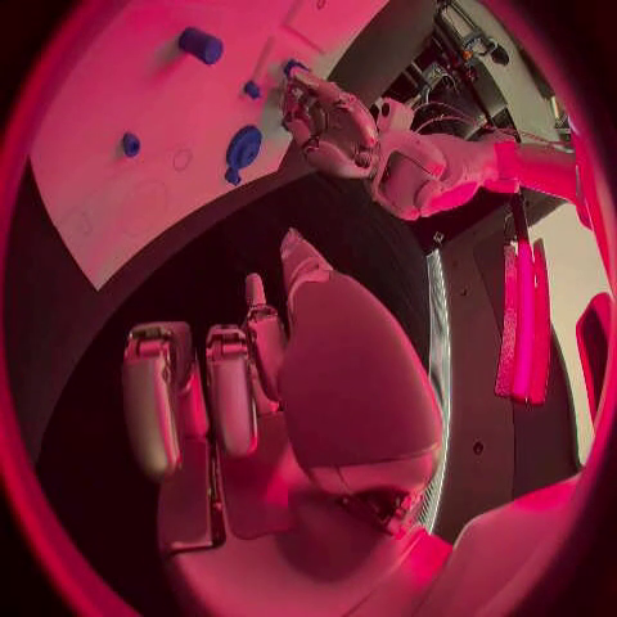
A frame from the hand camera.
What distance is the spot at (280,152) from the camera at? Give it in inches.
It's roughly 12.3 in from the lens.

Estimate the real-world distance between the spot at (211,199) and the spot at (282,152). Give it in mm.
About 180 mm.

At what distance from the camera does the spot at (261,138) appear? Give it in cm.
It's 21.3 cm away.

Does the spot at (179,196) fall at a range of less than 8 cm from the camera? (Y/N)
N

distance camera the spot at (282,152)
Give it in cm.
It's roughly 31.5 cm from the lens.

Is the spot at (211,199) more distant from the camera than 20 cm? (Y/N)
Y

